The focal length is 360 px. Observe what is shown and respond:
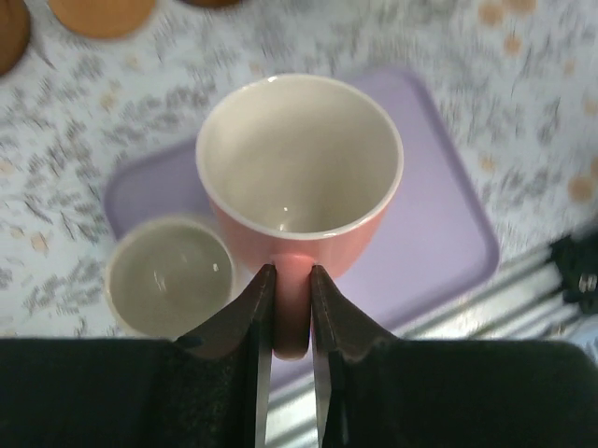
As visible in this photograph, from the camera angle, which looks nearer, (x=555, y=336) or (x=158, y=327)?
(x=158, y=327)

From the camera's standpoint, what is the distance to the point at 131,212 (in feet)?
0.981

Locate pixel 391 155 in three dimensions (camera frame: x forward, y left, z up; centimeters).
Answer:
(15.0, -3.7, 3.1)

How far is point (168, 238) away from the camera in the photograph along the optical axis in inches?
9.57

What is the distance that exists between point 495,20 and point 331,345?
1.412 feet

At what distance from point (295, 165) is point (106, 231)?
19.4 centimetres

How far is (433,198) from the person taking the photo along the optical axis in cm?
33.9

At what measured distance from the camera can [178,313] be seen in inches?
11.27

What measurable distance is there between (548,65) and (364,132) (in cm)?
33.8

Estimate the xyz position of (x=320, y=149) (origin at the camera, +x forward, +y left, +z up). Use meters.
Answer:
(0.182, -0.010, 0.040)

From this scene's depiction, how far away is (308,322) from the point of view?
0.135 m

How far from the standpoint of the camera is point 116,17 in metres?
0.310

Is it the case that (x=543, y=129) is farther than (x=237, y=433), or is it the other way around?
(x=543, y=129)

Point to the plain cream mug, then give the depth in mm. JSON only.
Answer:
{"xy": [170, 273], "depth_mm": 293}

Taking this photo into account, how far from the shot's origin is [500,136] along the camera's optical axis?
1.177 feet

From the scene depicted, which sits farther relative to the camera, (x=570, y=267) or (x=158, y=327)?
(x=570, y=267)

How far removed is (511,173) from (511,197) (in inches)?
0.96

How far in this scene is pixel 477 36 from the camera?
36.6 cm
